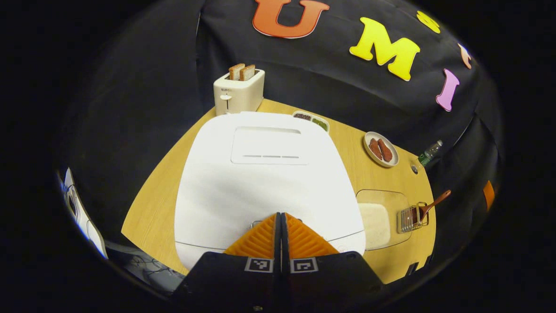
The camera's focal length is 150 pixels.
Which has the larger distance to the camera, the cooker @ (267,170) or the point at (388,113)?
point at (388,113)
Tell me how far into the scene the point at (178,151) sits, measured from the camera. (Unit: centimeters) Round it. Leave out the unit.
39
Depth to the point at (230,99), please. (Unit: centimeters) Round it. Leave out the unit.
40
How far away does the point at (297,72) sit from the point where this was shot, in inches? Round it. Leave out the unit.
23
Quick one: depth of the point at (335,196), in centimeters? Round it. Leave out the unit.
16
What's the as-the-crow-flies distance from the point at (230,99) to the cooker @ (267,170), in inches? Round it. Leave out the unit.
13
